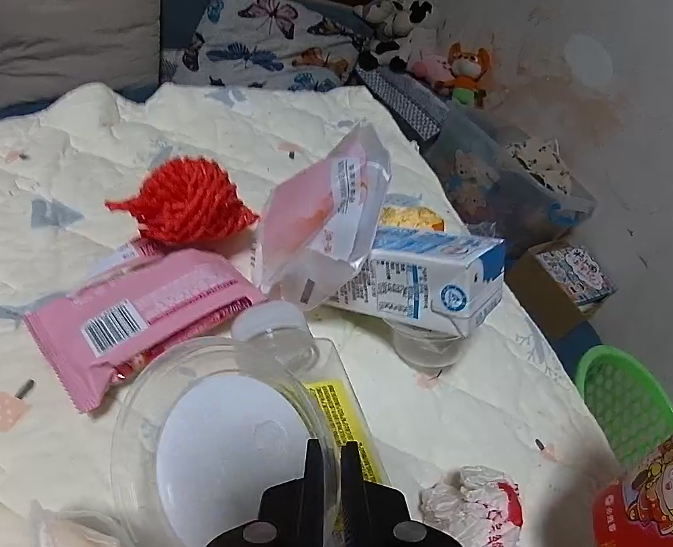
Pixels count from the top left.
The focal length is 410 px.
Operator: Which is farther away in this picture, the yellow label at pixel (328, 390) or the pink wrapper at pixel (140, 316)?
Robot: The pink wrapper
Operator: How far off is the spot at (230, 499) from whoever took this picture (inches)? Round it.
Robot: 4 in
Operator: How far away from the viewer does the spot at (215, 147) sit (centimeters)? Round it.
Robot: 37 cm
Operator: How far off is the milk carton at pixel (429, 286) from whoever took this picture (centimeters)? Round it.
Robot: 21 cm
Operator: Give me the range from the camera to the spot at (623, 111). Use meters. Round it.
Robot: 0.87 m
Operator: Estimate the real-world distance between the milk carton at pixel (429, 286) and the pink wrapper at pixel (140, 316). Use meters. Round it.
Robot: 0.15 m
